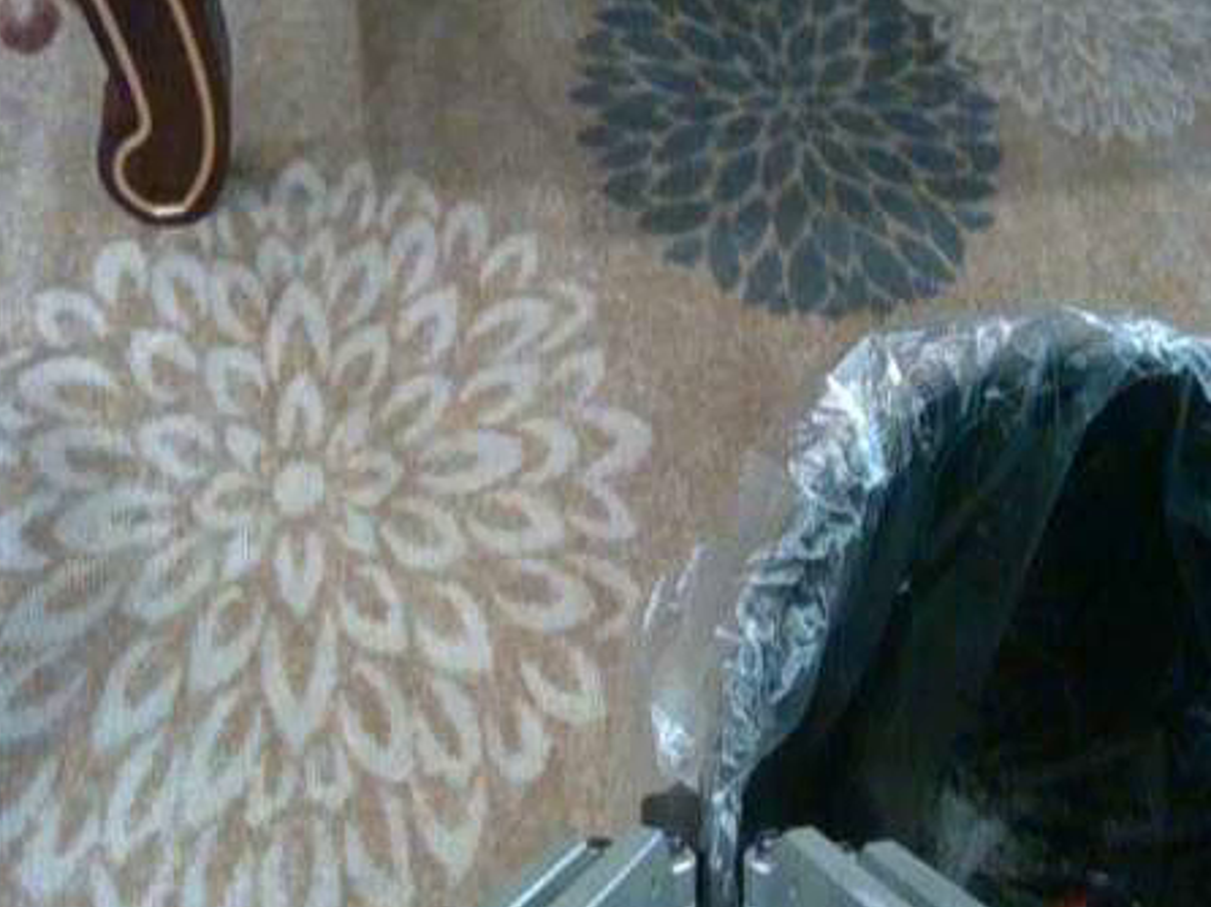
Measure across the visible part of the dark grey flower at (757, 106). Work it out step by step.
Real size ≈ 34.8 cm
Edge pixels: (599, 20), (978, 227)
Size in pixels = √((978 - 599)² + (227 - 20)²) = 432 px
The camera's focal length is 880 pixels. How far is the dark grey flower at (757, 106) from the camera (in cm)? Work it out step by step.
Distance from the camera = focal length · real size / size in pixels = 880 · 34.8 / 432 = 70.9 cm
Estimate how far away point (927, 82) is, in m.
0.782
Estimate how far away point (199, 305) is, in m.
0.597
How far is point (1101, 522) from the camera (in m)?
0.237
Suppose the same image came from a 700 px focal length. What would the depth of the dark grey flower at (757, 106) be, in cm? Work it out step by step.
Distance from the camera = focal length · real size / size in pixels = 700 · 34.8 / 432 = 56.4 cm
